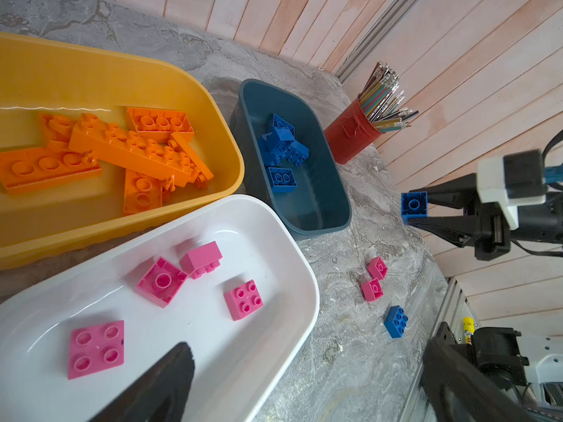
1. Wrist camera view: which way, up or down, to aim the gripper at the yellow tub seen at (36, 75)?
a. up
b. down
a
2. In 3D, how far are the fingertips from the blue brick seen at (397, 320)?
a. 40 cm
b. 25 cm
a
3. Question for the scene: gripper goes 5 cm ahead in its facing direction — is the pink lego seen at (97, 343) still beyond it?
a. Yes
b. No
a
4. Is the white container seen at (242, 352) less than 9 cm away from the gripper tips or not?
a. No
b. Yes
a
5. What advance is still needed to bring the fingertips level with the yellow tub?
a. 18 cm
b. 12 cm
a
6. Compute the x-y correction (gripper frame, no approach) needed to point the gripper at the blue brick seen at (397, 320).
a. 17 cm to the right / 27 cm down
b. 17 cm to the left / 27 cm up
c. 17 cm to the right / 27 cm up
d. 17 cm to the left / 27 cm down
a
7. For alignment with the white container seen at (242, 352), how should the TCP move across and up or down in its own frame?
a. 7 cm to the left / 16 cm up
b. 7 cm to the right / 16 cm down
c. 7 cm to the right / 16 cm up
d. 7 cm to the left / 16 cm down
d
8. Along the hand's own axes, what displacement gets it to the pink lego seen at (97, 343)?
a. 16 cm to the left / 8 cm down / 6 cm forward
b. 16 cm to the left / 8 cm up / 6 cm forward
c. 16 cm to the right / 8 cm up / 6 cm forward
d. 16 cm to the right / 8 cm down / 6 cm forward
a
